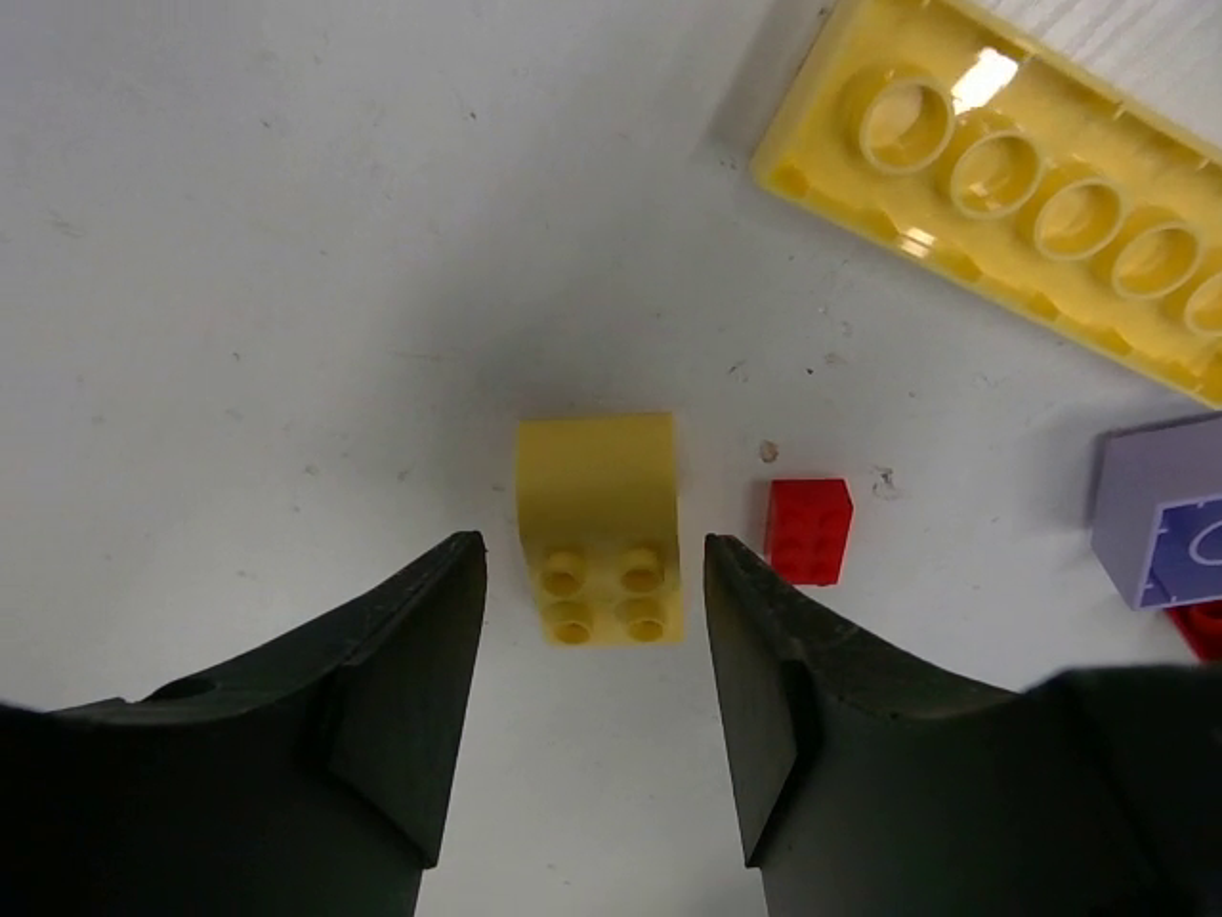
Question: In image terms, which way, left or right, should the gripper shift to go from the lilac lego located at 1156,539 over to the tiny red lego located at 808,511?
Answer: Left.

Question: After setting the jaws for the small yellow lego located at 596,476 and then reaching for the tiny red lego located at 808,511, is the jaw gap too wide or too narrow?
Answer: Too wide.

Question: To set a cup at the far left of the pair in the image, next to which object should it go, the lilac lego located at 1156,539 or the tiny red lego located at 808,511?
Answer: The tiny red lego.

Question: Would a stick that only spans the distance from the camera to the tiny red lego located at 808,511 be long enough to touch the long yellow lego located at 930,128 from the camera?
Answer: Yes.

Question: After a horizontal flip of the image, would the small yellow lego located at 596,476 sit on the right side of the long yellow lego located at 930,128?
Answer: Yes.

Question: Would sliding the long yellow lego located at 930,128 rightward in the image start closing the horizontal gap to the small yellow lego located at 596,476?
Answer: No.

